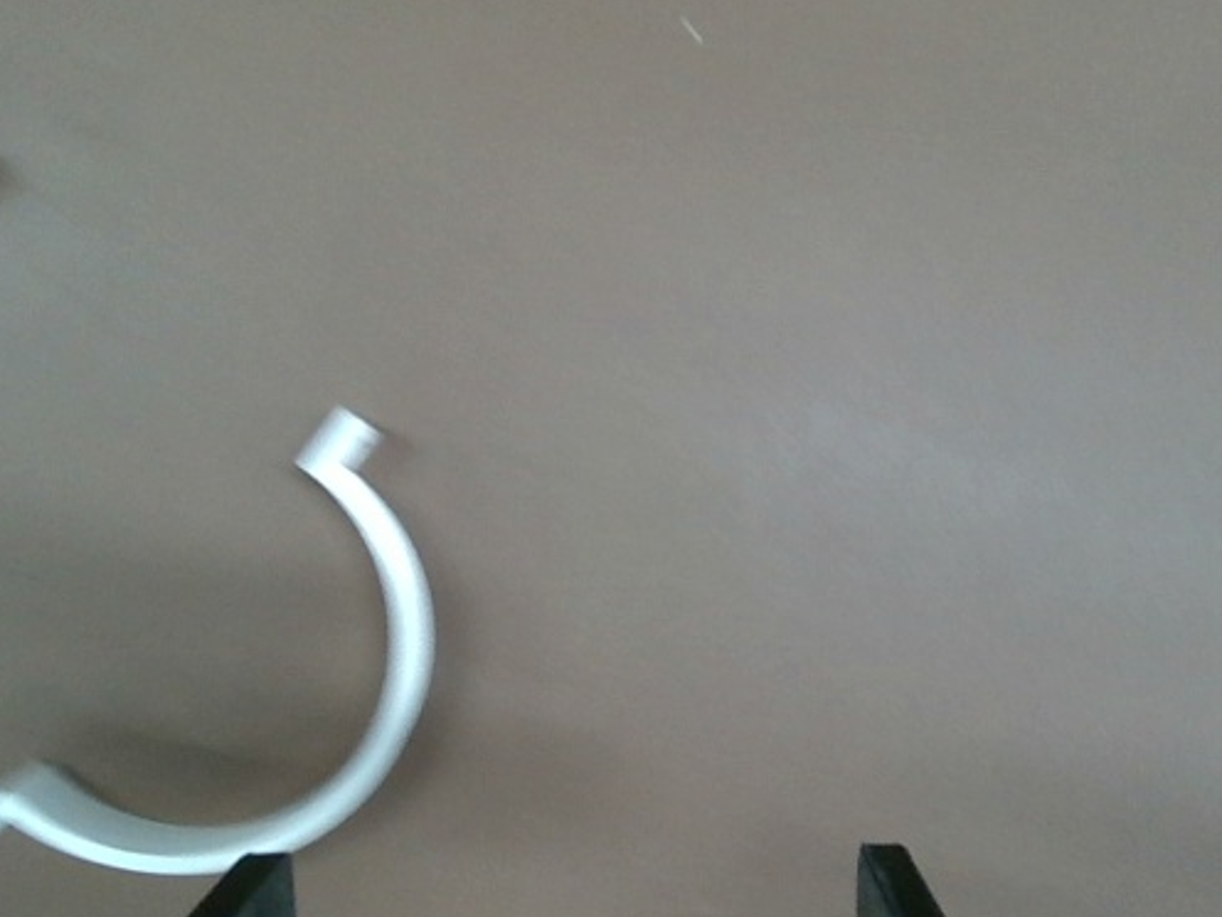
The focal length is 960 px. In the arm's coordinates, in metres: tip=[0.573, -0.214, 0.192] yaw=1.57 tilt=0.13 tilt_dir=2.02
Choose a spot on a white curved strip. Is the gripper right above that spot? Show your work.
White curved strip: at (38, 799)
Where the gripper would land: (555, 654)
Offset right in the picture ≈ -0.181 m
Offset up in the picture ≈ -0.040 m
Picture right, in the arm's axes = (cos(yaw), sin(yaw)) = (cos(1.57), sin(1.57)) = (0.001, 1.000)
Picture up, in the arm's axes = (-sin(yaw), cos(yaw)) = (-1.000, 0.001)
Move = offset right · picture right + offset up · picture up = -0.181 · (0.001, 1.000) + (-0.040) · (-1.000, 0.001) = (0.040, -0.181) m
Target = tip + move = (0.573, -0.214) + (0.040, -0.181) = (0.613, -0.395) m
Distance to move = √(0.040² + (-0.181)²) = 0.185 m
Lined up (within 0.02 m)? 0.185 ≥ 0.02, so no
